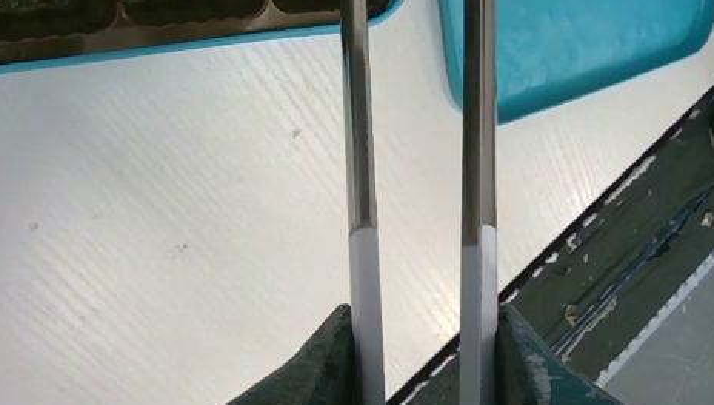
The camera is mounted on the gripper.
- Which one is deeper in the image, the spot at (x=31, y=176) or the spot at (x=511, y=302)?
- the spot at (x=511, y=302)
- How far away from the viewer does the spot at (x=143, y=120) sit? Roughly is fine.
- 10 in
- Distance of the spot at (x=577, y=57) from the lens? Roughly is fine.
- 13 in
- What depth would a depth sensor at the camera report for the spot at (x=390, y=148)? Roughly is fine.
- 12 in
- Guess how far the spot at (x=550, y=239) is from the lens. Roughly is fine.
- 15 in
